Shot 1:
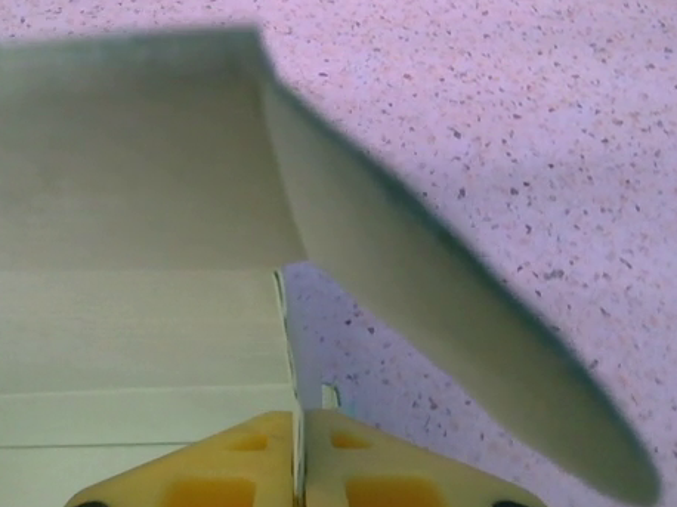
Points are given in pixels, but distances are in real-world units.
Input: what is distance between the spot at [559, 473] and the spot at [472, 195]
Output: 10.5 centimetres.
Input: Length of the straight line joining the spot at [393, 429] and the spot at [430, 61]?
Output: 17.5 centimetres.
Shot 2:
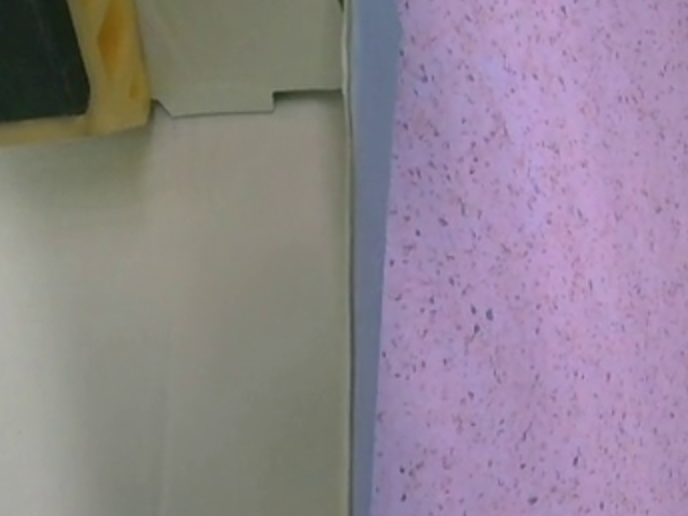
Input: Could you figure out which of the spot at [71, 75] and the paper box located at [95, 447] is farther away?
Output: The paper box located at [95, 447].
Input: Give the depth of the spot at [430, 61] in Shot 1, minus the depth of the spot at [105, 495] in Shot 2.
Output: 13.5 centimetres.
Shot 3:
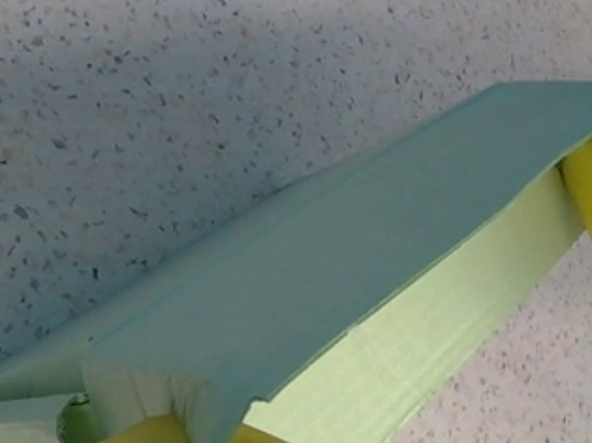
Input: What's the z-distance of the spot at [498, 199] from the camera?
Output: 14.1 centimetres.
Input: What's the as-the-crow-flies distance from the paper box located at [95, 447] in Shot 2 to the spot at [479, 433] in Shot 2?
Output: 15.4 centimetres.
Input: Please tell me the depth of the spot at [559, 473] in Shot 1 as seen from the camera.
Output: 17.9 centimetres.
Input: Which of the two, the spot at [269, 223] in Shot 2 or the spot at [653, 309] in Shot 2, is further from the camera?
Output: The spot at [653, 309] in Shot 2.
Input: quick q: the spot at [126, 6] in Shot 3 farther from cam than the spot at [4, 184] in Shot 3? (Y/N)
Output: Y.
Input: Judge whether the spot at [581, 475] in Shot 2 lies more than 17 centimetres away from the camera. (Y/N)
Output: Y.
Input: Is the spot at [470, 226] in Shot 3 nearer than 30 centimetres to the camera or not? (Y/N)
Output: Y.
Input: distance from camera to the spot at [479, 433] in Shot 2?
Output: 26.4 centimetres.
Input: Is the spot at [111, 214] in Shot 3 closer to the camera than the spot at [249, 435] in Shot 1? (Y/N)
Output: N.
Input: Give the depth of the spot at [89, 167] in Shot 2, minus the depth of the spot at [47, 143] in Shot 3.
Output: -6.2 centimetres.
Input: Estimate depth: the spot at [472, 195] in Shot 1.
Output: 23.5 centimetres.
